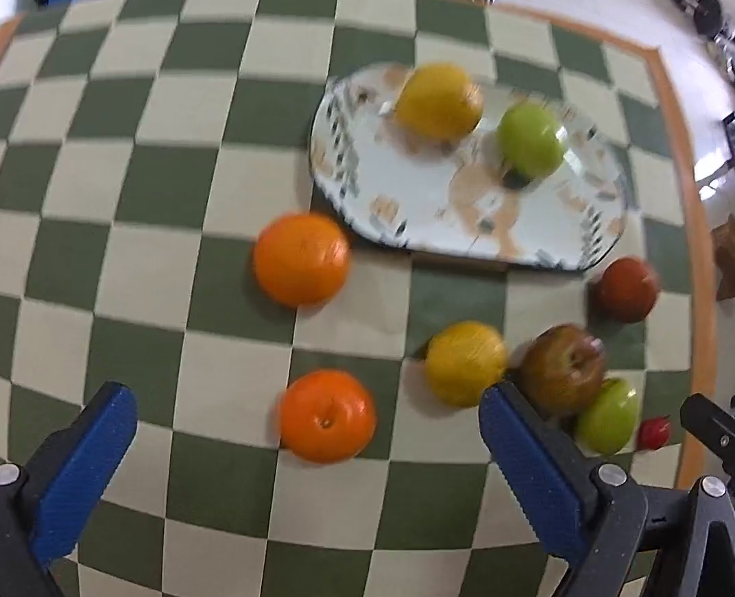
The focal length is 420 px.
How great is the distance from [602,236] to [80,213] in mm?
430

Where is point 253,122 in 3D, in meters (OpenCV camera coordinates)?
(-0.089, -0.141, 0.307)

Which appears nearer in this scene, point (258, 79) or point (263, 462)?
point (263, 462)

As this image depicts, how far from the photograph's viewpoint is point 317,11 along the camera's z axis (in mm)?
332

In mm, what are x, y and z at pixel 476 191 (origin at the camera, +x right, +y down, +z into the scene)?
(86, -81, 314)

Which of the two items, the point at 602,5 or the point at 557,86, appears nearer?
the point at 557,86

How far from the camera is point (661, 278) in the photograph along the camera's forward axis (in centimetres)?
33.7

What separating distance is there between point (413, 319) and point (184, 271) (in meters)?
0.169

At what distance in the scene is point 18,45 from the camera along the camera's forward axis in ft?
0.945

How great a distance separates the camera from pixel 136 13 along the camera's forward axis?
0.310m

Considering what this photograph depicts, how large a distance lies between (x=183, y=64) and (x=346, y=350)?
0.939 feet

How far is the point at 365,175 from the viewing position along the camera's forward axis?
11.94 inches

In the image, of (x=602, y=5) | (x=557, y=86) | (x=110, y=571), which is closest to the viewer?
(x=110, y=571)

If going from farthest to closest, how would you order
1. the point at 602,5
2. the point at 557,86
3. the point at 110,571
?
the point at 602,5, the point at 557,86, the point at 110,571

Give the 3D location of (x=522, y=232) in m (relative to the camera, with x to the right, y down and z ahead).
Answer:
(0.123, -0.049, 0.311)

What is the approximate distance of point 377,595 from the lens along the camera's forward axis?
26.8 centimetres

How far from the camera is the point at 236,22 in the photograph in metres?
0.320

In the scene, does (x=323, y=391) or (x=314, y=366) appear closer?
(x=323, y=391)

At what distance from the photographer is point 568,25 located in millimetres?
374

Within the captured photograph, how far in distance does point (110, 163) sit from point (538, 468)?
0.355 m

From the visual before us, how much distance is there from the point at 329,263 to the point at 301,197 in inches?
2.93

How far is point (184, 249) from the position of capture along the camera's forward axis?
0.939 feet

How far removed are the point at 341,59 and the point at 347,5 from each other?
0.076m
